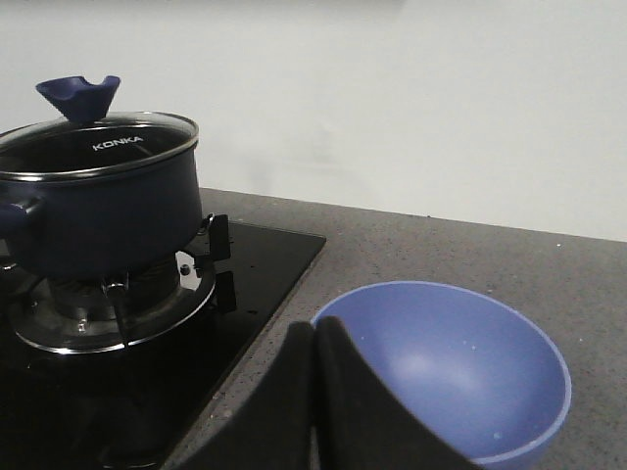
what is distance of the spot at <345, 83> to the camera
approx. 590 mm
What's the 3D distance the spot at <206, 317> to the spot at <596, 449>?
approx. 301 mm
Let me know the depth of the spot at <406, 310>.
approx. 348 mm
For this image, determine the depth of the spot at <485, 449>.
approx. 289 mm
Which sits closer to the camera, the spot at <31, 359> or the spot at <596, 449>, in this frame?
the spot at <596, 449>
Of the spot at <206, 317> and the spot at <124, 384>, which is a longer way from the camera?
the spot at <206, 317>
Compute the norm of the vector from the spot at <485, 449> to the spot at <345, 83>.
approx. 435 mm
